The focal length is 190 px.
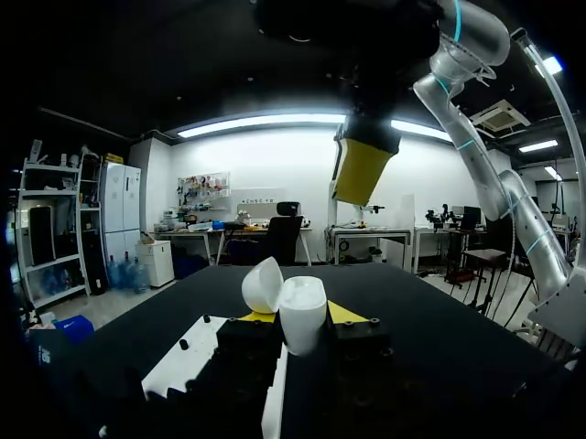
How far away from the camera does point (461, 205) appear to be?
300.7 centimetres

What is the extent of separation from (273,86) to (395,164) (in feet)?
8.106

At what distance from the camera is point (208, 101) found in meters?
2.576

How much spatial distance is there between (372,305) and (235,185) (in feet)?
10.358

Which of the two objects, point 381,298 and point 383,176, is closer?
point 381,298

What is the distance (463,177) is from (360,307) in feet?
14.333

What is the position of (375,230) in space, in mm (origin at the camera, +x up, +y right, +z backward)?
(-7, 823, -2203)

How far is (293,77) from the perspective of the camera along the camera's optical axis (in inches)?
92.37

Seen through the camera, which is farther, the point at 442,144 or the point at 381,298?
the point at 442,144

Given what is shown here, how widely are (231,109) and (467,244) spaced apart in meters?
4.756

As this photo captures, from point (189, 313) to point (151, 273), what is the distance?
98.44 inches

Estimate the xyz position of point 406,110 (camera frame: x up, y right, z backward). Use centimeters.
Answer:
(202.6, 168.8, -246.8)

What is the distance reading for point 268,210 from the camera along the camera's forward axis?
3.032m

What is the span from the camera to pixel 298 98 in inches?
107.94

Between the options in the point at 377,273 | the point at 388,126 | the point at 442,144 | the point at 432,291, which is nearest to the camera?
the point at 388,126

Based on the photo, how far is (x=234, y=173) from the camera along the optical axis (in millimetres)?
3057

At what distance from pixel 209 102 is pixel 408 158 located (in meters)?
3.768

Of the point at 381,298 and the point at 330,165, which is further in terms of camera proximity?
the point at 330,165

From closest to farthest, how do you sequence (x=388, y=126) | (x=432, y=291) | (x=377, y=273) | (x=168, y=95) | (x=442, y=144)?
(x=388, y=126)
(x=432, y=291)
(x=377, y=273)
(x=168, y=95)
(x=442, y=144)

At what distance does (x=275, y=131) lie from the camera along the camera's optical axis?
3045 mm

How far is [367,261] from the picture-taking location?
9.615 ft

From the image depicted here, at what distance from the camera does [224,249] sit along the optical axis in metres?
2.835

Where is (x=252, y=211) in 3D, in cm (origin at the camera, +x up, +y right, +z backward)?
(30.1, -87.7, -303.0)
